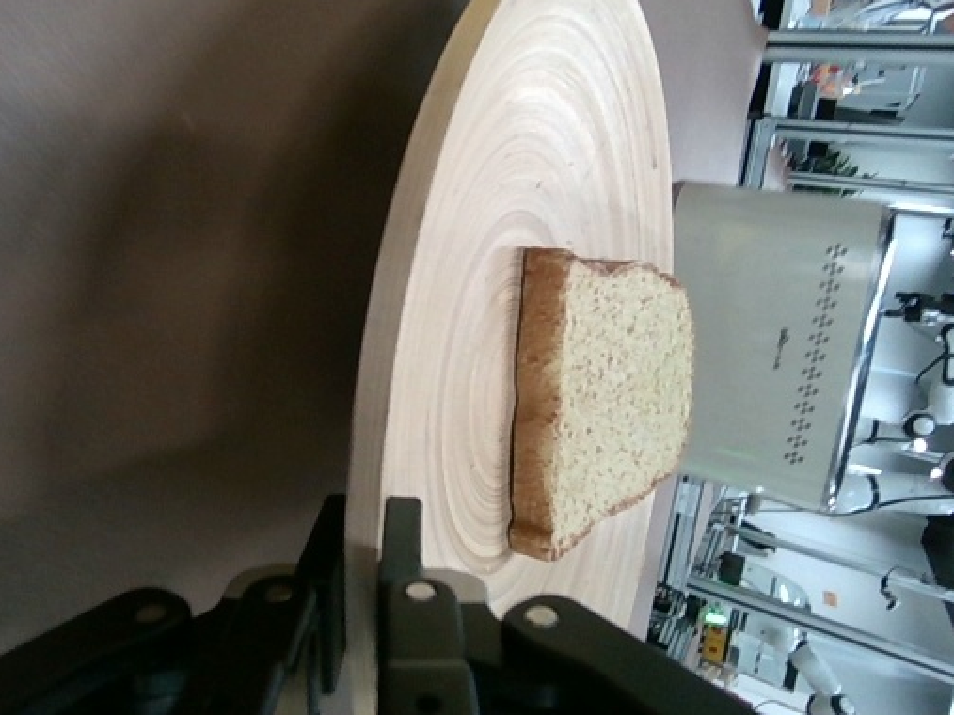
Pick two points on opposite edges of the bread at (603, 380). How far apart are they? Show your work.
Actual size: about 10.0 cm
Edge pixels: (596, 524), (610, 261)
Size in pixels = sqrt((610 - 596)^2 + (524 - 261)^2) = 263 px
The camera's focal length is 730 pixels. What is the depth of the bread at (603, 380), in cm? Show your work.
Distance from the camera = focal length * actual size / size in pixels = 730 * 10.0 / 263 = 27.8 cm
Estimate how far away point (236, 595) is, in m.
0.12
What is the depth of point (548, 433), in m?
0.25
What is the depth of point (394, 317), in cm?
13.6
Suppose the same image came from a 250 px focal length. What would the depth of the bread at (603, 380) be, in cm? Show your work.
Distance from the camera = focal length * actual size / size in pixels = 250 * 10.0 / 263 = 9.5 cm
